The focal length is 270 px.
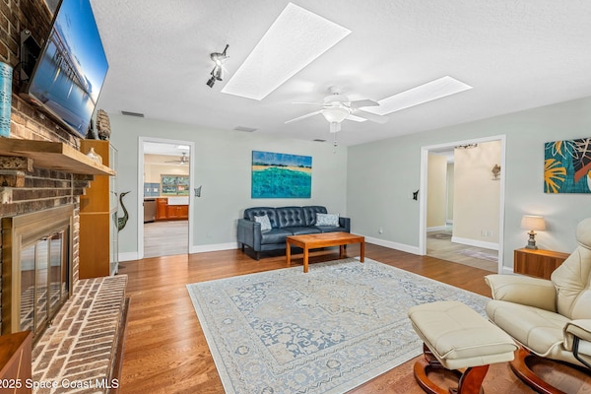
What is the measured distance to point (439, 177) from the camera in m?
8.09

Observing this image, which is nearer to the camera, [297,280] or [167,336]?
[167,336]

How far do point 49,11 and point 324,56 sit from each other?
6.27ft

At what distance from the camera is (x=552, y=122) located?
3.43m

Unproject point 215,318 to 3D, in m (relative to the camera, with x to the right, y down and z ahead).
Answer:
(-0.76, 1.15, 2.56)

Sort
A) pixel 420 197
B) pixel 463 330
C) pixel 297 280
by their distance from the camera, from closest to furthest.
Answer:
pixel 463 330
pixel 297 280
pixel 420 197

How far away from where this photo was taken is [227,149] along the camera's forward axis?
5.34 metres

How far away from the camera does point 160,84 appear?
9.89 ft

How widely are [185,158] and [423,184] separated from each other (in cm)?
783

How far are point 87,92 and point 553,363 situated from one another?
383 centimetres

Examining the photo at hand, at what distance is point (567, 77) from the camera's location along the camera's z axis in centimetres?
259

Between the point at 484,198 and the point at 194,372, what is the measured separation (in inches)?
264

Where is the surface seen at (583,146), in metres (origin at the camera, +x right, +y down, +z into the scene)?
(3.49, -0.61, 3.14)

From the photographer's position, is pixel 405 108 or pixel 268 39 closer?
pixel 268 39

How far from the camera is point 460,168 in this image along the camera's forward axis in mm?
6650

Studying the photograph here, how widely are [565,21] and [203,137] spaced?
4.90 m

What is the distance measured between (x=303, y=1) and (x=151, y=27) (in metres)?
1.15

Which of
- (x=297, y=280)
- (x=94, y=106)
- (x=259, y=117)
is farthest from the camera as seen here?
(x=259, y=117)

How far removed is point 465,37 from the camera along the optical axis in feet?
6.52

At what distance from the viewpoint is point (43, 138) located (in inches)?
63.4

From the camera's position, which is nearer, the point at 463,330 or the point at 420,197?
the point at 463,330

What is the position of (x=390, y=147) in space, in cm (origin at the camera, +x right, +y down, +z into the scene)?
(207, -108, 573)

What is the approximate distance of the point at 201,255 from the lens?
4.87 meters
